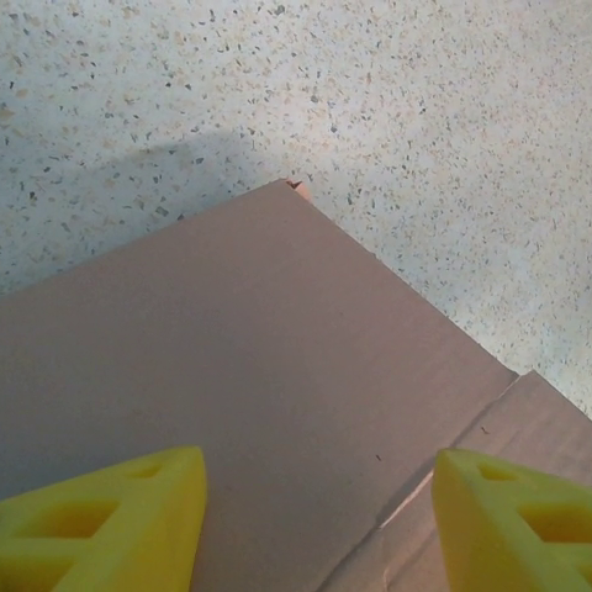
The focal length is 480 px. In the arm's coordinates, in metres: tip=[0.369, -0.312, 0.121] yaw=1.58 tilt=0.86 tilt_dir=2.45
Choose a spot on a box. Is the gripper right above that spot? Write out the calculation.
Box: at (244, 333)
Where the gripper would land: (267, 456)
Offset right in the image ≈ 0.003 m
Offset up in the image ≈ 0.029 m
Image right, in the arm's axes = (cos(yaw), sin(yaw)) = (cos(1.58), sin(1.58)) = (-0.009, 1.000)
Image up, in the arm's axes = (-sin(yaw), cos(yaw)) = (-1.000, -0.009)
Move = offset right × image right + offset up × image up = 0.003 × (-0.009, 1.000) + 0.029 × (-1.000, -0.009) = (-0.029, 0.003) m
Target = tip + move = (0.369, -0.312) + (-0.029, 0.003) = (0.340, -0.309) m
Distance to move = √((-0.029)² + 0.003²) = 0.029 m
Lined up (within 0.02 m)? 0.029 ≥ 0.02, so no
